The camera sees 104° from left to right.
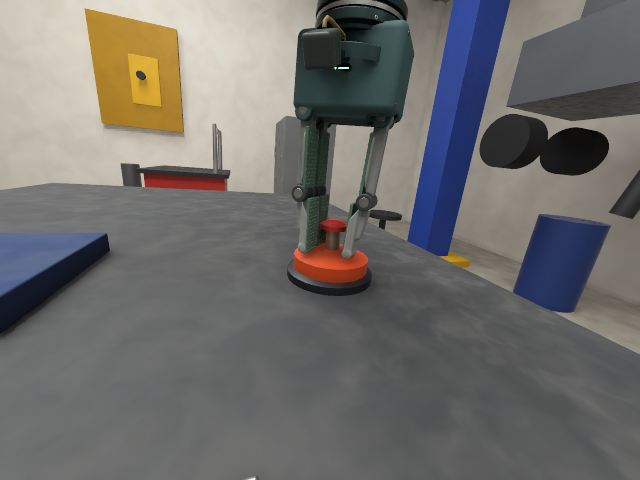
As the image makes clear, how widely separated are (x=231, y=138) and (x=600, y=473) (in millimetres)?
4586

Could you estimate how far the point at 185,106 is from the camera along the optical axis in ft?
12.292

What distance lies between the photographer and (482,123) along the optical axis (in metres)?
3.801

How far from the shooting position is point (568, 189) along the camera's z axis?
2.828 metres

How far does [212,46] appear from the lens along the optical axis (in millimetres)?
3633

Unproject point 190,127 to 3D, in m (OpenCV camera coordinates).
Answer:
(-1.987, -1.726, 3.844)

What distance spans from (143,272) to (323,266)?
0.730 ft

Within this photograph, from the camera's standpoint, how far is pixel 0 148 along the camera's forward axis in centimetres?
327.7

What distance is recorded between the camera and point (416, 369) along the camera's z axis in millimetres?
194

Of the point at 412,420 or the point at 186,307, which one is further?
the point at 186,307

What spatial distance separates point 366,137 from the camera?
4.743 meters

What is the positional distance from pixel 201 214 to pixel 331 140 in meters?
2.362

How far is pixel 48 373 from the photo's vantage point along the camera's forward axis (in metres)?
0.164

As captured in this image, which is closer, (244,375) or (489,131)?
(244,375)

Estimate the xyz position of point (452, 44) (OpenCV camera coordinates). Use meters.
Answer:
(1.334, -1.969, 2.524)

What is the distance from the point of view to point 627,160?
2400 mm

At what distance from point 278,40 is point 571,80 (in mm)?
3810

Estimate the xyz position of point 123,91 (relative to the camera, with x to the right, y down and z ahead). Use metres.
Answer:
(-2.683, -2.027, 3.421)

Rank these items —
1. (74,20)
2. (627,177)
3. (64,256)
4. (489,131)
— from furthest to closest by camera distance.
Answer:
(74,20) > (627,177) > (489,131) > (64,256)

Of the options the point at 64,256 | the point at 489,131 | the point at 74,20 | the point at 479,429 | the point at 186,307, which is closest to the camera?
the point at 479,429

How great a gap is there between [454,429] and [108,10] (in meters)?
5.135

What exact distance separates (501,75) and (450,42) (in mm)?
1596

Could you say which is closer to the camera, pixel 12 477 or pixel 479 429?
pixel 12 477
